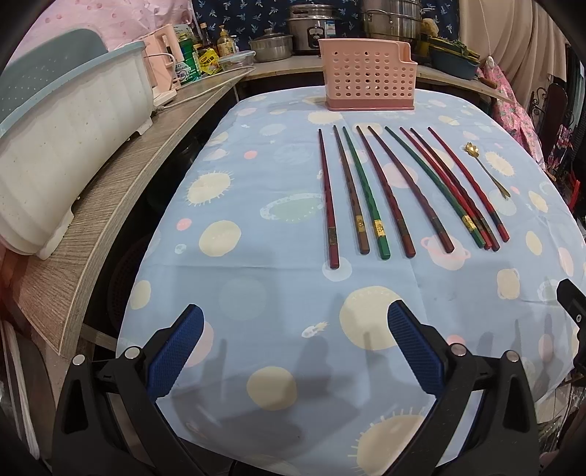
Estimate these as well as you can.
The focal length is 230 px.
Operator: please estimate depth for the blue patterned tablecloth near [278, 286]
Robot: 18.3 centimetres.
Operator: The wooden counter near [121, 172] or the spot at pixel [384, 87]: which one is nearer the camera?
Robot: The wooden counter near [121, 172].
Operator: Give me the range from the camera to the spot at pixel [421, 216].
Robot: 20.3 centimetres.
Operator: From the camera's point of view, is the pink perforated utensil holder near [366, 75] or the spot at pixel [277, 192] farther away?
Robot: The pink perforated utensil holder near [366, 75].
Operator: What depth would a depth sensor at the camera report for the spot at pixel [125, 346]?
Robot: 15.9 centimetres.
